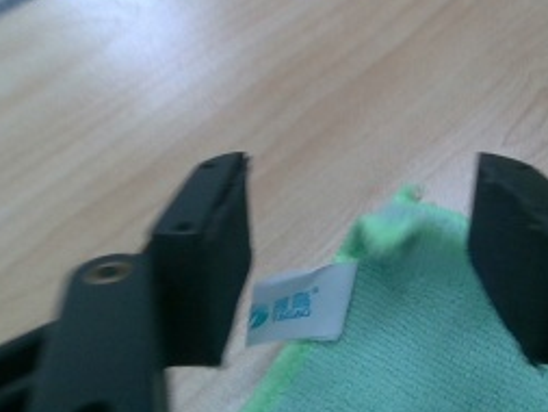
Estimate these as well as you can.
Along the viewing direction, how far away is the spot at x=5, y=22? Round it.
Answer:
25 cm.
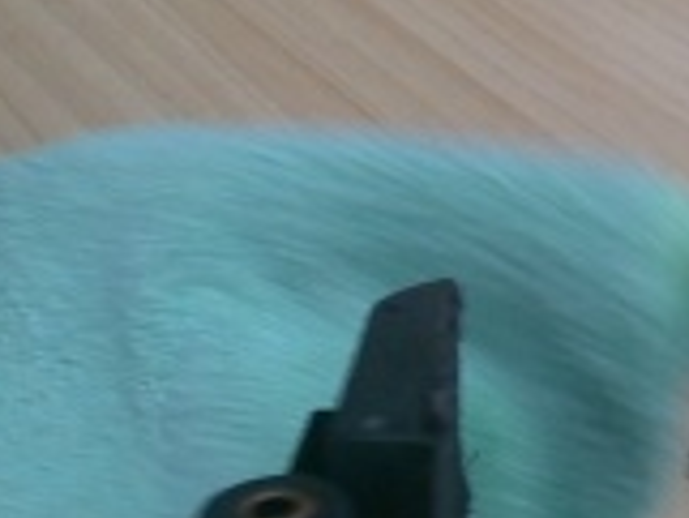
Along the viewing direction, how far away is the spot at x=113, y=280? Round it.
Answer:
26 cm.
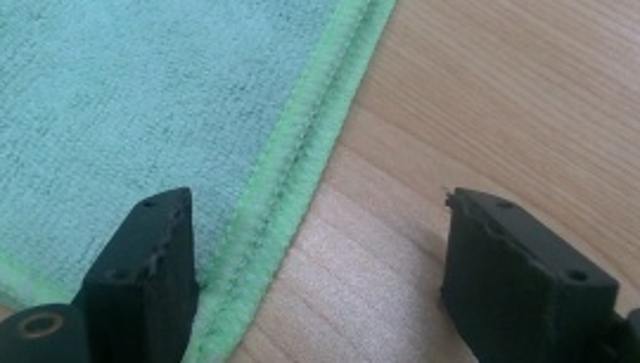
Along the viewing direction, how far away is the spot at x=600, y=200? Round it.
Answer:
12 cm.
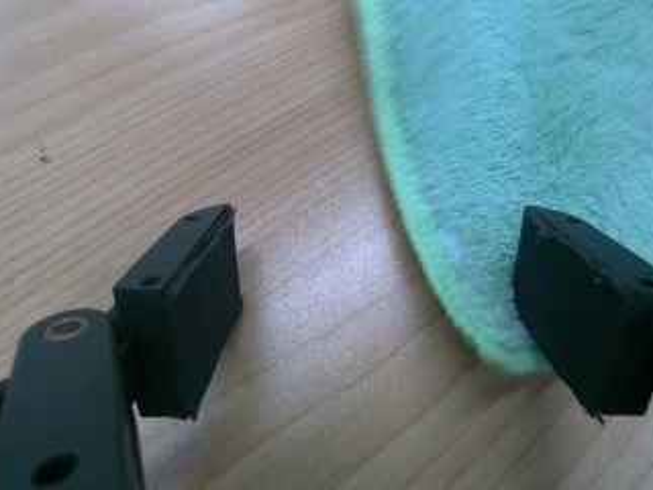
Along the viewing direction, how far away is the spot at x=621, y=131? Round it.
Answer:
11 cm.
